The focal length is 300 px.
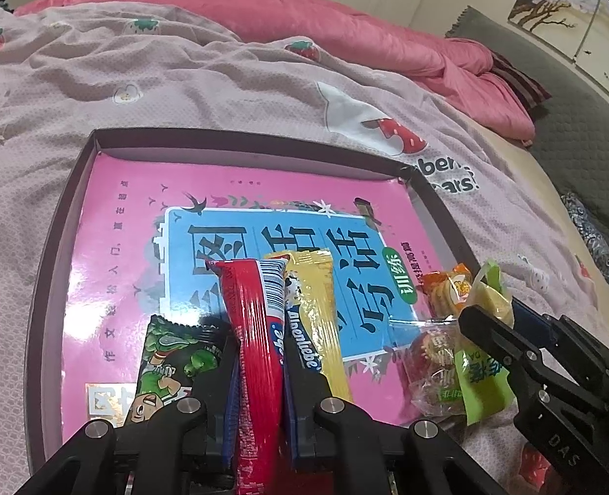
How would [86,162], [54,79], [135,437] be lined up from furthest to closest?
[54,79] → [86,162] → [135,437]

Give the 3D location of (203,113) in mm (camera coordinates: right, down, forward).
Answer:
(-93, -132, 261)

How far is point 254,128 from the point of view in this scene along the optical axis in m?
0.287

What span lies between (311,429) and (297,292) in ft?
0.291

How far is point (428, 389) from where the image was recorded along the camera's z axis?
0.150m

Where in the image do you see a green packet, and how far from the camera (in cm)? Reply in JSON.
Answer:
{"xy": [167, 369], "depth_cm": 10.8}

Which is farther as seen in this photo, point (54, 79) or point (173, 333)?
point (54, 79)

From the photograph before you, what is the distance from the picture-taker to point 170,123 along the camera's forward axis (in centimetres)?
24.3

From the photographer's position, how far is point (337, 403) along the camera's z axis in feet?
0.252

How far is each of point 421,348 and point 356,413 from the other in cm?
10.9

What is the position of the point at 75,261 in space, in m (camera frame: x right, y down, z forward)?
(-0.128, 0.006, 0.135)

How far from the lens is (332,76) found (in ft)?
1.296

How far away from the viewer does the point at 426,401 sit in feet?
0.485

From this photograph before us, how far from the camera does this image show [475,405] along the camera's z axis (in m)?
0.133

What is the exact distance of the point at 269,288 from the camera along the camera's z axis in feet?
0.377

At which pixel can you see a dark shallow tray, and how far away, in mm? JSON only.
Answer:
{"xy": [43, 287], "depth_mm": 101}

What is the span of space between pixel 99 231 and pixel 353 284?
169 mm

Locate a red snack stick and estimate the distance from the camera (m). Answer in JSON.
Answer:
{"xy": [255, 325], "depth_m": 0.103}

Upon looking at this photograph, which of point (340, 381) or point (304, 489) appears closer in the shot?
point (304, 489)

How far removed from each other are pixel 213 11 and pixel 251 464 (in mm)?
631

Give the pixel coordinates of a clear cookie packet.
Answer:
(432, 360)

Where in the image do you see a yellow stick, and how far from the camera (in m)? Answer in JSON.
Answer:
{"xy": [313, 320], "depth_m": 0.147}
